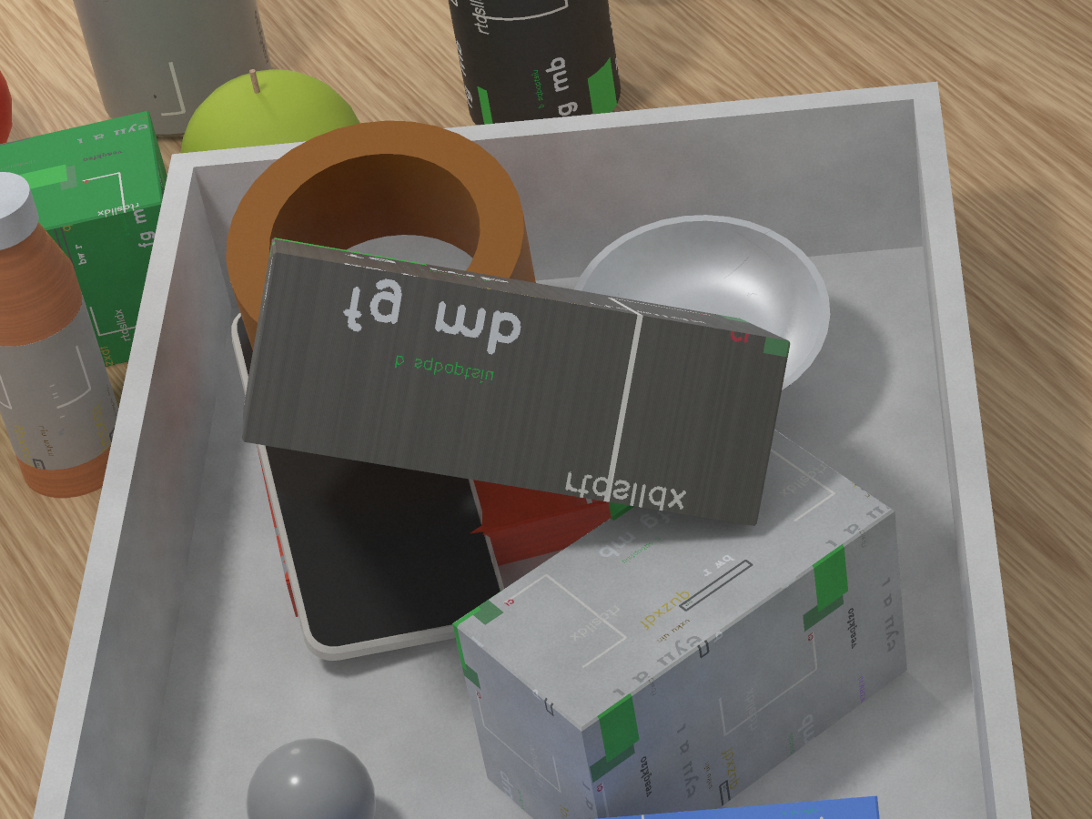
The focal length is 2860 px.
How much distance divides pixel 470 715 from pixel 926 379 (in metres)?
0.227

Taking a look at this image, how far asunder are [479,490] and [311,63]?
32.9cm

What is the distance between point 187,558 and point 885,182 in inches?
12.07

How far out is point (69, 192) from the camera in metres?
1.118

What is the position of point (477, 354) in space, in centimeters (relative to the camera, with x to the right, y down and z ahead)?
(-2.2, -1.7, 89.6)

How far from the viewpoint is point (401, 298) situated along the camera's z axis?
89.2cm

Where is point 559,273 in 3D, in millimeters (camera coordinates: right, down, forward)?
(5, -55, 1148)

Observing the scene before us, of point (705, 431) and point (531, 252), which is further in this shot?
point (531, 252)

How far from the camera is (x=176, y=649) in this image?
1.022m

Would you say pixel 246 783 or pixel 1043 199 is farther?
pixel 1043 199

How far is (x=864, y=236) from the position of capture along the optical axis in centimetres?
113.1

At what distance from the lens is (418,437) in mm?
897

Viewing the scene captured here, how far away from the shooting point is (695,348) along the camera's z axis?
0.903m

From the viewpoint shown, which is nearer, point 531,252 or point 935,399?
point 935,399

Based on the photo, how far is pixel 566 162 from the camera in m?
1.110

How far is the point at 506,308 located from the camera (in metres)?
0.896

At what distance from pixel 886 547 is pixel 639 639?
0.092 meters
